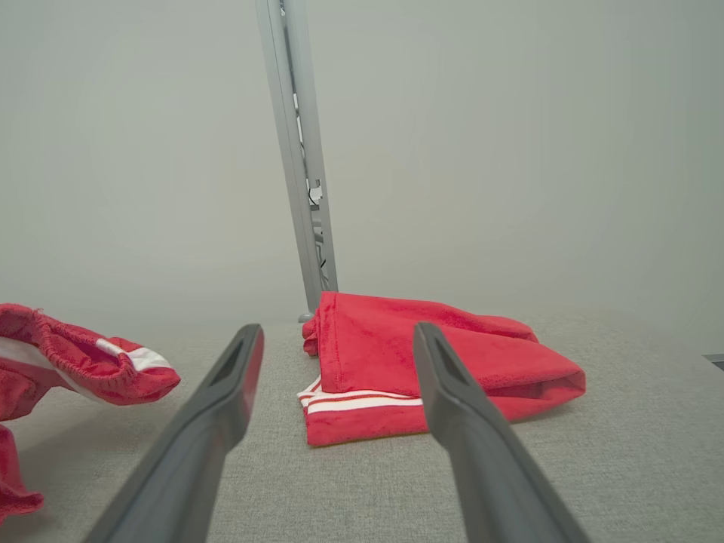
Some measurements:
What's the range from the camera to the grey cushion at pixel [642, 452]? No need to be exact.
24 cm.
How far is the folded red garment at pixel [492, 370] from me, looking through this camera? No need to be exact.
29 cm.
From this vantage point, how far off is the spot at pixel [489, 201]? No need to be exact.
69 cm.
What's the distance from my viewpoint to the spot at pixel [637, 202]? No need to be exact.
69 cm.
Which of the two, the spot at pixel [243, 523] or the spot at pixel [711, 188], is further from the camera?
The spot at pixel [711, 188].
